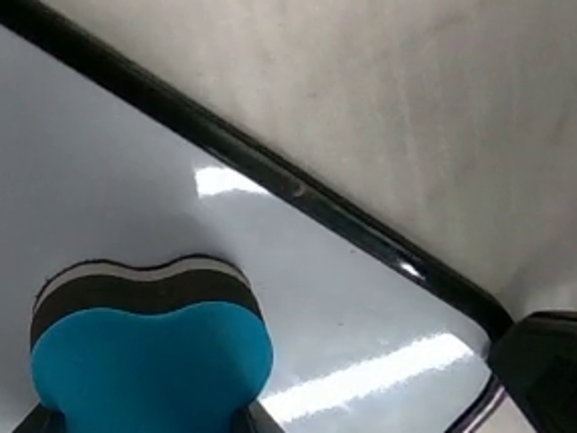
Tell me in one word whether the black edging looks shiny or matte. Shiny
Which is farther away in this picture, the spot at [411, 298] or the spot at [171, 365]? Tell me briefly. That's the spot at [411, 298].
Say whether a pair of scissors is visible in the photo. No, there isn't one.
Could you estimate how far the eraser at pixel [150, 431] is from the camera (cm)? Tell me briefly. About 13.3 cm.
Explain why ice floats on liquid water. Ice floats because it is less dense than liquid water.
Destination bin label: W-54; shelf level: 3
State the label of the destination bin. Bin W-54
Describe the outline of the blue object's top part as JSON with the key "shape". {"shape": "rounded, two-lobed"}
